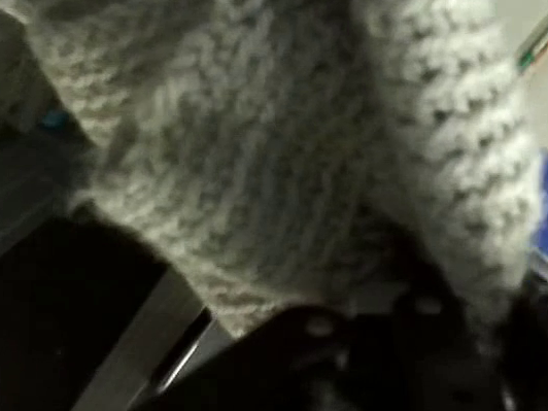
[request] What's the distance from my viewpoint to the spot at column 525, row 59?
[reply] 0.347 metres
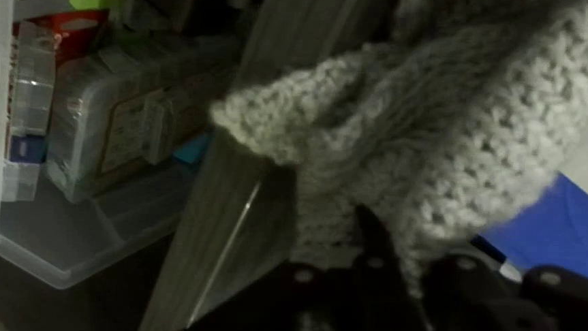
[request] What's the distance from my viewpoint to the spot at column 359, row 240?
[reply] 0.147 metres
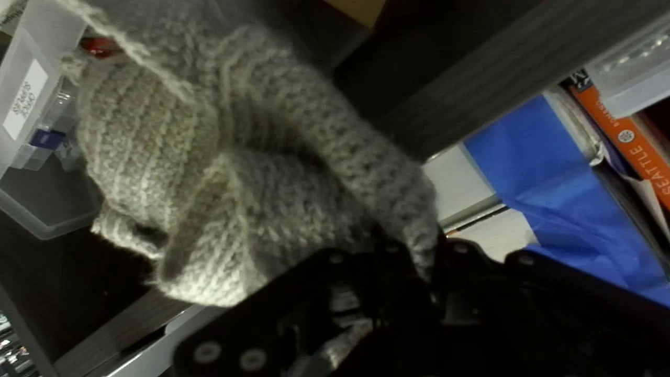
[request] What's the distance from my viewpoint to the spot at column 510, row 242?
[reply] 0.234 metres
